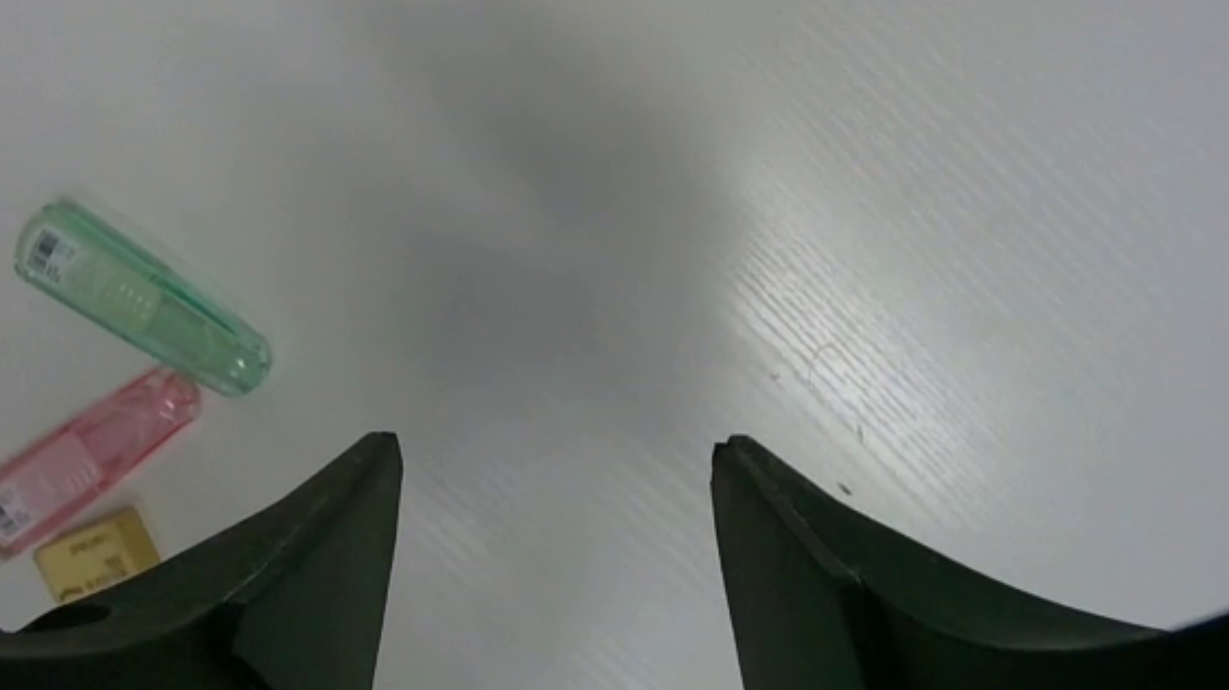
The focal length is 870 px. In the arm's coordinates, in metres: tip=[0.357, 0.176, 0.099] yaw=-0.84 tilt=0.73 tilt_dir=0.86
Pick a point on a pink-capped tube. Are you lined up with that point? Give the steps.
Pink-capped tube: pixel (25, 498)
Going straight down, the gripper lands at: (599, 352)
Gap right in the image ≈ -0.184 m
Gap up in the image ≈ -0.048 m
Image right, in the arm's axes = (cos(yaw), sin(yaw)) = (cos(-0.84), sin(-0.84)) = (0.667, -0.745)
Image up, in the arm's axes = (-sin(yaw), cos(yaw)) = (0.745, 0.667)
Move = gap right × image right + gap up × image up = -0.184 × (0.667, -0.745) + (-0.048) × (0.745, 0.667) = (-0.158, 0.105) m
Goal = tip + move = (0.357, 0.176) + (-0.158, 0.105) = (0.199, 0.281) m
Length of the move = √((-0.158)² + 0.105²) = 0.190 m
Lined up (within 0.02 m)? 0.190 ≥ 0.02, so no
